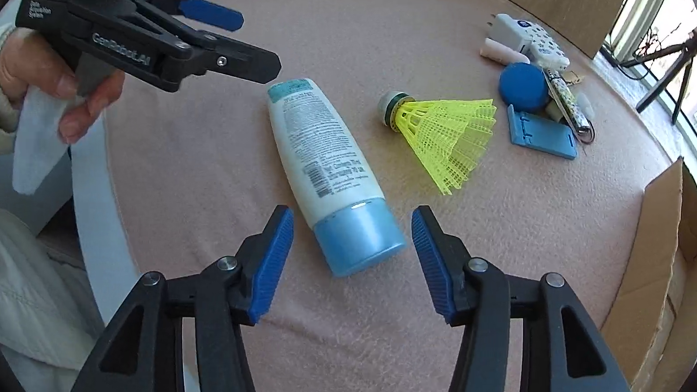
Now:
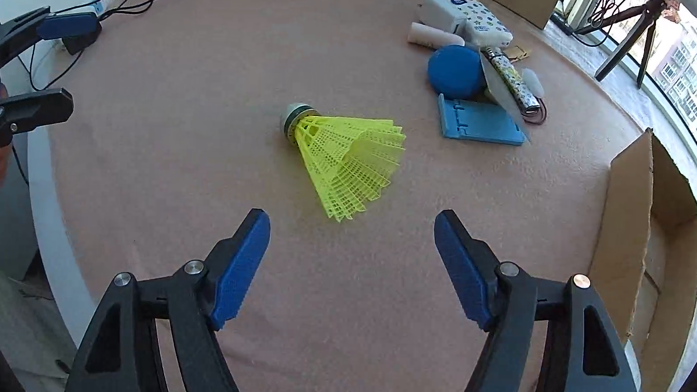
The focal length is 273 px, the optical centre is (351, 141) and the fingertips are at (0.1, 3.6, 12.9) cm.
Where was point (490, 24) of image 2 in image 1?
[552, 48]
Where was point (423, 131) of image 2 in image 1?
[495, 136]
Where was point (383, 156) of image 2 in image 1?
[474, 142]
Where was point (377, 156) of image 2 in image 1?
[469, 142]
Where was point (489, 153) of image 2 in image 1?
[548, 163]
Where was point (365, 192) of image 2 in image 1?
[456, 174]
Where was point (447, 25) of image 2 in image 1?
[515, 45]
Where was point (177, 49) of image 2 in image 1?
[257, 30]
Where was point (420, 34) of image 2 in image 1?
[492, 49]
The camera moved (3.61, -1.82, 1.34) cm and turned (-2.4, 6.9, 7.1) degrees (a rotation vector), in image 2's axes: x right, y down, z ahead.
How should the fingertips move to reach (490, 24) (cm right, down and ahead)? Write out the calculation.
Same point in image 1: (552, 48)
Lens distortion: too large to triangulate
Depth by eye ~ 23.9 cm
Right of the camera ~ 14.5 cm
Down from the camera ~ -12.1 cm
Offset = (right, down, depth) - fingertips = (14.5, -12.1, 23.9) - (0.1, 3.6, 12.9) = (14.4, -15.7, 11.0) cm
Between the fingers? no
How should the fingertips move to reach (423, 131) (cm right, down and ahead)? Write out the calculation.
Same point in image 1: (495, 136)
Lens distortion: too large to triangulate
Depth by eye ~ 19.6 cm
Right of the camera = (x - centre x) * depth / focal length = (423 - 351) * 19.6 / 273 = 5.2 cm
Down from the camera = (y - centre y) * depth / focal length = (131 - 141) * 19.6 / 273 = -0.7 cm
Offset = (right, down, depth) - fingertips = (5.2, -0.7, 19.6) - (0.1, 3.6, 12.9) = (5.1, -4.3, 6.7) cm
Between the fingers? no
